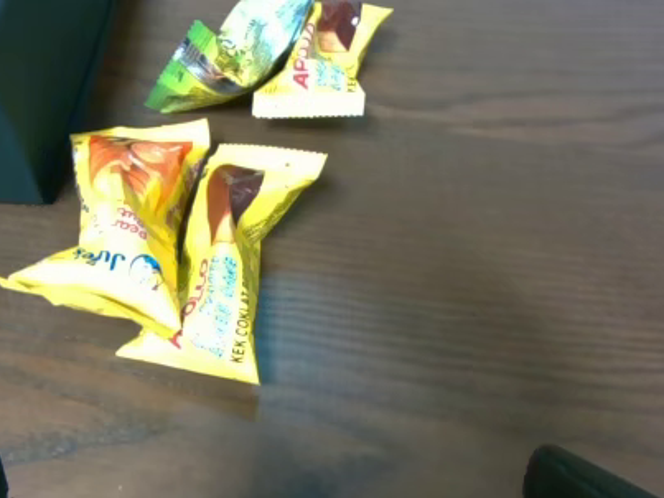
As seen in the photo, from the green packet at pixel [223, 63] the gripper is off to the right.
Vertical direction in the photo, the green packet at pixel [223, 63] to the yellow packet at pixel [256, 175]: down.
